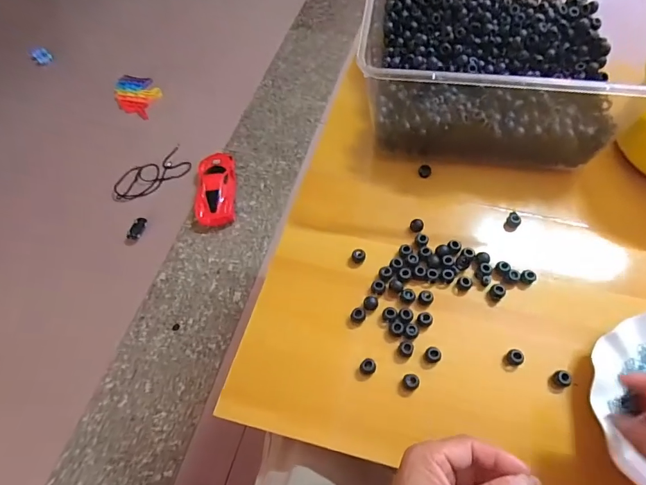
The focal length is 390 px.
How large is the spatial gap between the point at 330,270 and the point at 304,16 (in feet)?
4.843

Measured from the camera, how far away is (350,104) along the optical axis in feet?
1.759

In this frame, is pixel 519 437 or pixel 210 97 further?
pixel 210 97

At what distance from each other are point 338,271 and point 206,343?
2.021 feet

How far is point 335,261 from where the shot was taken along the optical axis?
43.6cm

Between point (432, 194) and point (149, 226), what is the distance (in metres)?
0.880

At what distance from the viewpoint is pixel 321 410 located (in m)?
0.377

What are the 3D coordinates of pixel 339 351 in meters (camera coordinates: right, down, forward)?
(0.018, 0.110, 0.392)

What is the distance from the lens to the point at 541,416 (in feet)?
1.156

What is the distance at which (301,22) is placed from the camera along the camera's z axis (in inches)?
61.66

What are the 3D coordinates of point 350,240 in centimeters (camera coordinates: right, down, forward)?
(3.3, -0.2, 45.0)

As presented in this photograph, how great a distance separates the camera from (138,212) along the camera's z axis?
112.1cm

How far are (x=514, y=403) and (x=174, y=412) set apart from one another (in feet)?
2.389

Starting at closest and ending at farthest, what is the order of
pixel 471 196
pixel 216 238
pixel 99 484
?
pixel 471 196 < pixel 99 484 < pixel 216 238

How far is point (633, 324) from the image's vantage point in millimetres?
358

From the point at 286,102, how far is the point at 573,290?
1088 mm

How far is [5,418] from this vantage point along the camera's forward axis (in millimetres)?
1010

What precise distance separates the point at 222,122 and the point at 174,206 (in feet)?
1.219

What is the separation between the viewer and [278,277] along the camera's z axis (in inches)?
16.53

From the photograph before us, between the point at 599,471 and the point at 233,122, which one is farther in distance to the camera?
the point at 233,122

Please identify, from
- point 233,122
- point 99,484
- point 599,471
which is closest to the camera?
point 599,471

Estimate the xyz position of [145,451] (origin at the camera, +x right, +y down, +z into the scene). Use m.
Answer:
(-0.360, 0.429, 0.810)
